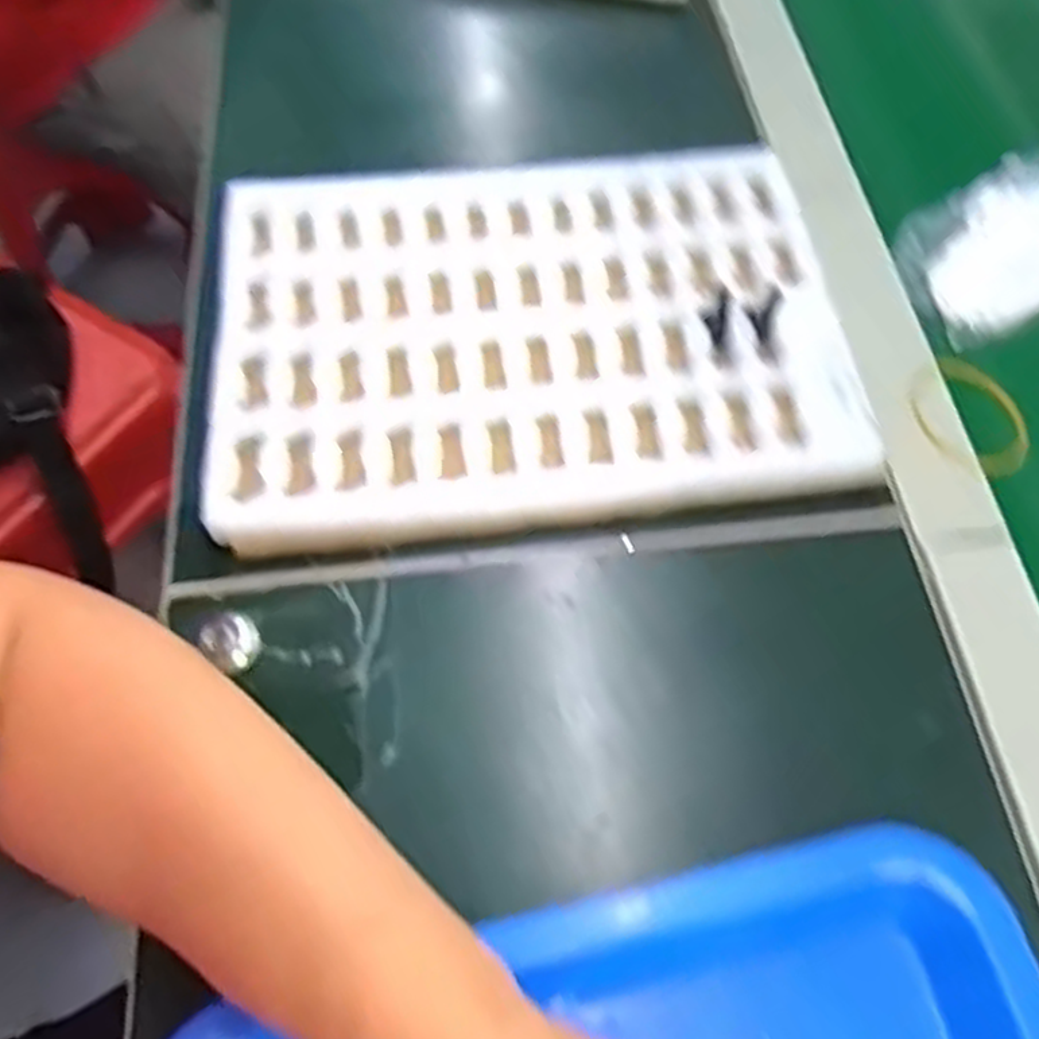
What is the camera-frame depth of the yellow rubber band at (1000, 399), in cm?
46.5
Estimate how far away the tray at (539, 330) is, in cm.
46.8
